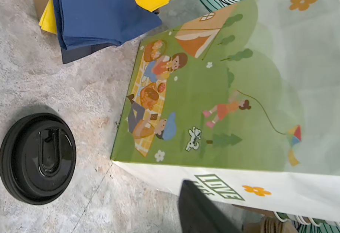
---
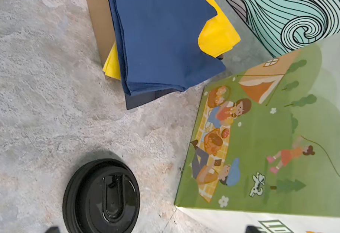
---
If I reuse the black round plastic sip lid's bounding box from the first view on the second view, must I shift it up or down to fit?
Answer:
down
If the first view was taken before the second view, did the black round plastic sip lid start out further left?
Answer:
yes
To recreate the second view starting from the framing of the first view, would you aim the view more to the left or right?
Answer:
left
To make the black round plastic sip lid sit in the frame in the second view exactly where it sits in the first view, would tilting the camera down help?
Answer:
yes
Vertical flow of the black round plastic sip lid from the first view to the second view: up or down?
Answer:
down
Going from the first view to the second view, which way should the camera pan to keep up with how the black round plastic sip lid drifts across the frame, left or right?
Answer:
right
